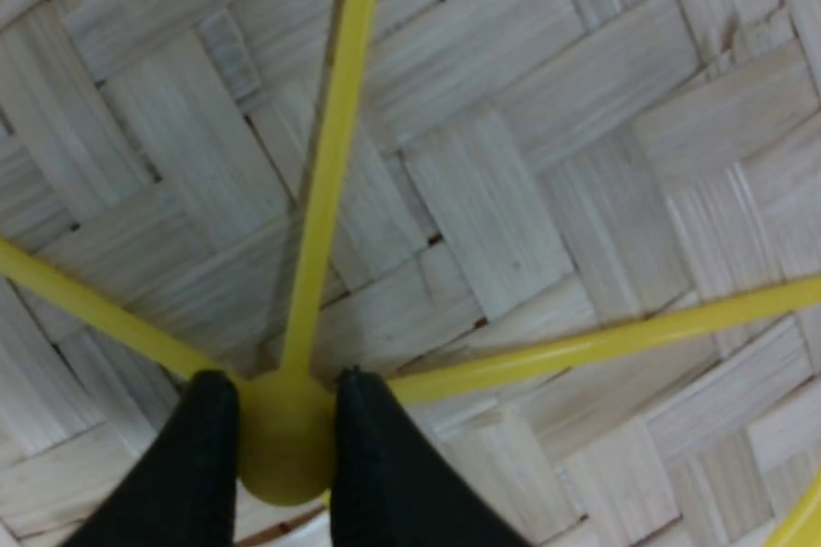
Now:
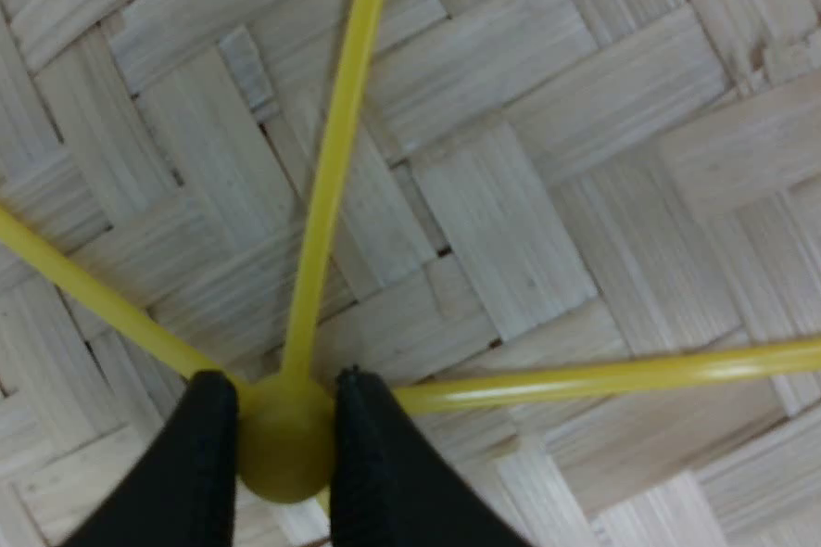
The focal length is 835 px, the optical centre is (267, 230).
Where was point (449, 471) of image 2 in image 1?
on the gripper
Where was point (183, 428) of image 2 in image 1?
on the gripper
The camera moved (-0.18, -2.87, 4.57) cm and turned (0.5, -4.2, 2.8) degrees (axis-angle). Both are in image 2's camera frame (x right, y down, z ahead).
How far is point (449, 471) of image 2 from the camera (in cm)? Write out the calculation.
In image 1: it moves with the camera, so can't triangulate
Depth by eye ≈ 8.9 cm
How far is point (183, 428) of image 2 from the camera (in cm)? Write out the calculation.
In image 1: it moves with the camera, so can't triangulate
Depth by eye ≈ 9.7 cm
